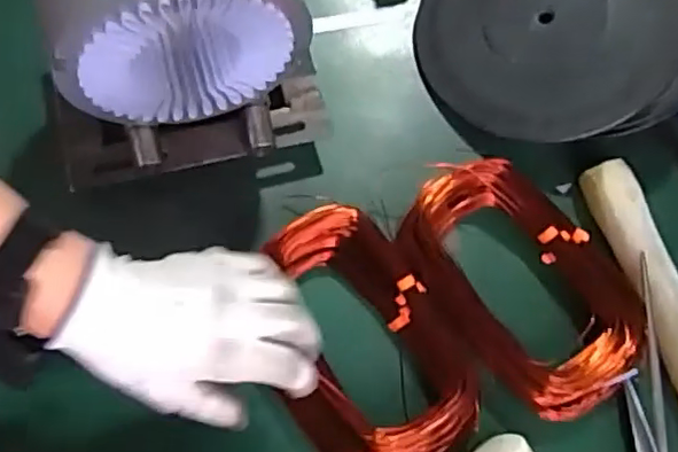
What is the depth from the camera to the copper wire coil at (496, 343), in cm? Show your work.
Edges: (422, 185), (620, 384)
True size across the view ≈ 19.7 cm
Size in pixels = √((620 − 422)² + (384 − 185)²) = 281 px
Focal length ≈ 680 px
Depth = focal length × true size / size in pixels = 680 × 19.7 / 281 = 47.7 cm
